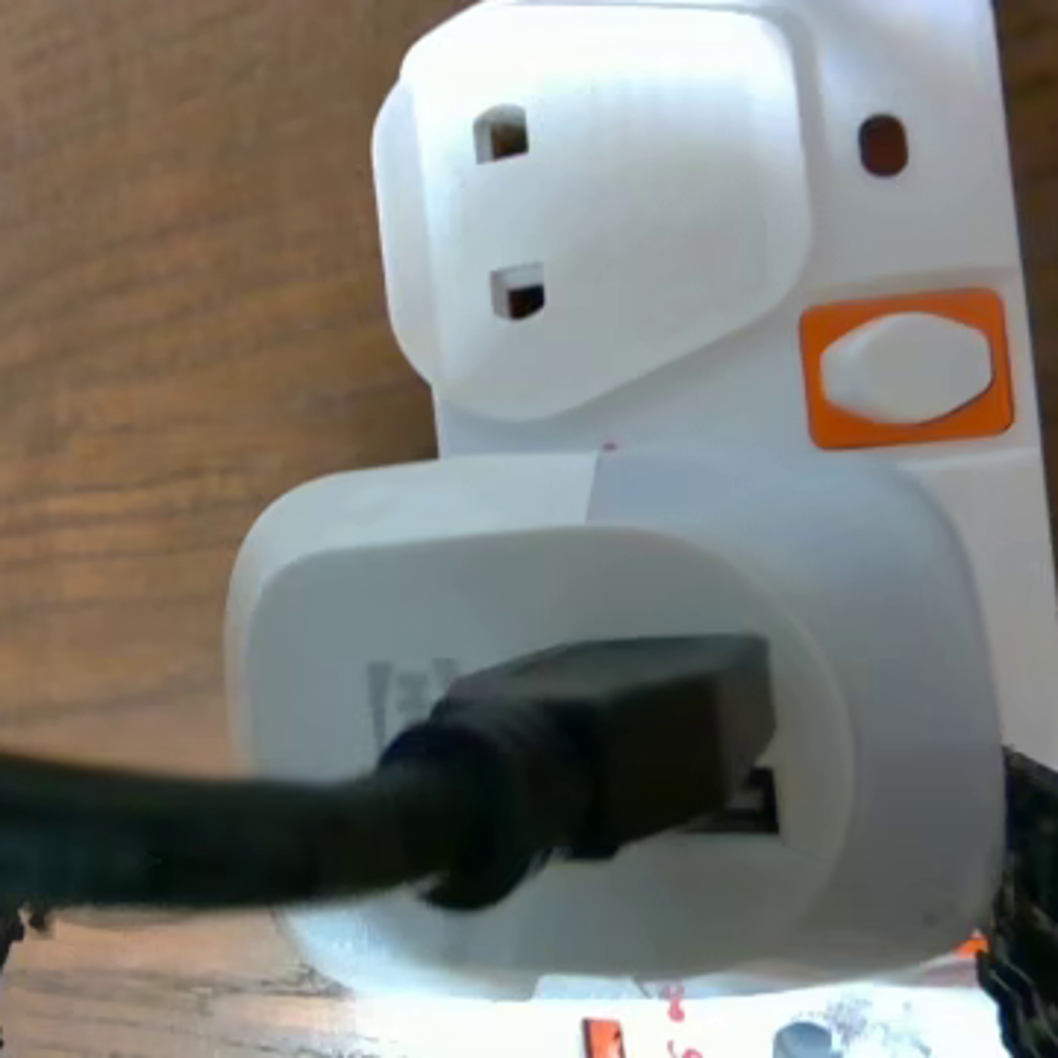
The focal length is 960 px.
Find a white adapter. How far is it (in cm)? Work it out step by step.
Location: (706, 277)
Endpoints: (277, 503), (1040, 484)
Apparent size = sqrt((1040 - 277)^2 + (503 - 484)^2) = 763 px
Actual size ≈ 8.0 cm
Depth = focal length * actual size / apparent size = 960 * 8.0 / 763 = 10.1 cm
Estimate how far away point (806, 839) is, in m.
0.072
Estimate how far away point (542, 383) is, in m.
0.109
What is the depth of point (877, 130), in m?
0.100
